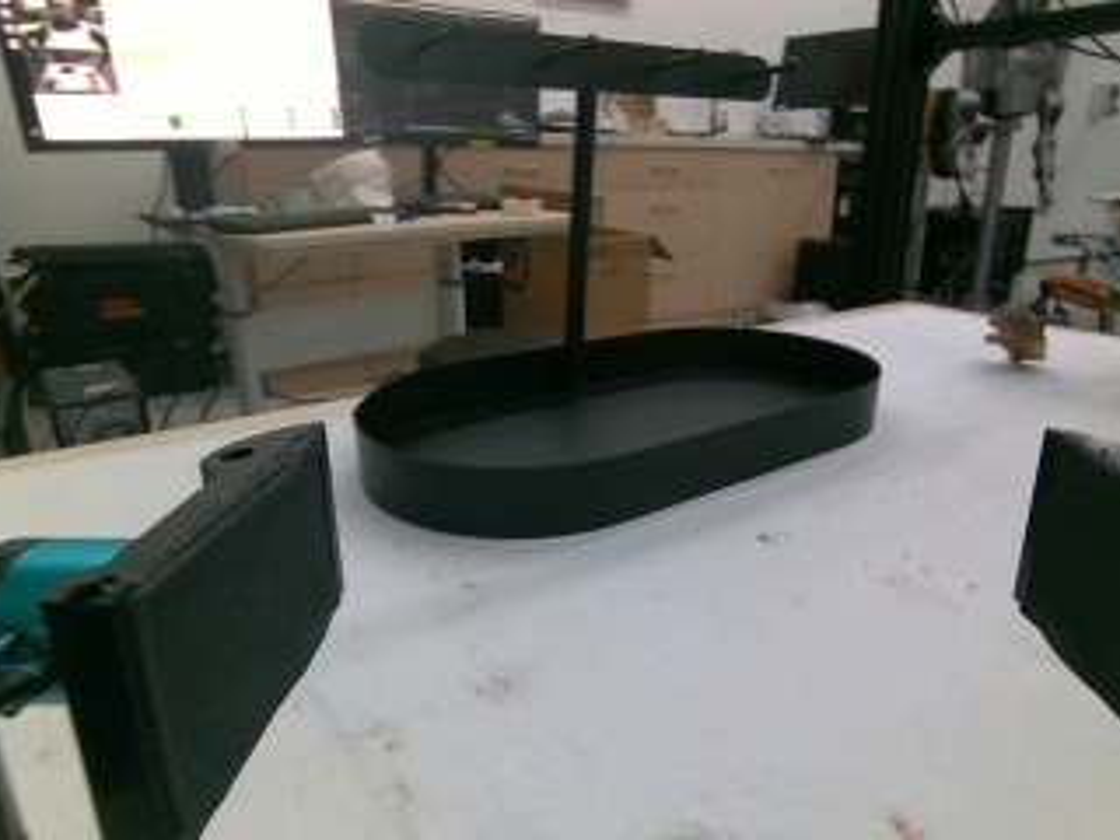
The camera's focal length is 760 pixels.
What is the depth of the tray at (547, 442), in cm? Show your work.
True span ~ 25.6 cm
Opposite edges: (360, 470), (876, 392)
Apparent span = sqrt((876 - 360)**2 + (470 - 392)**2) = 522 px
Distance from the camera = focal length * true span / apparent span = 760 * 25.6 / 522 = 37.3 cm
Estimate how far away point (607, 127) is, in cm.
289.8
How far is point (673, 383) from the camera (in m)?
0.487
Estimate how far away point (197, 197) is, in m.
1.625
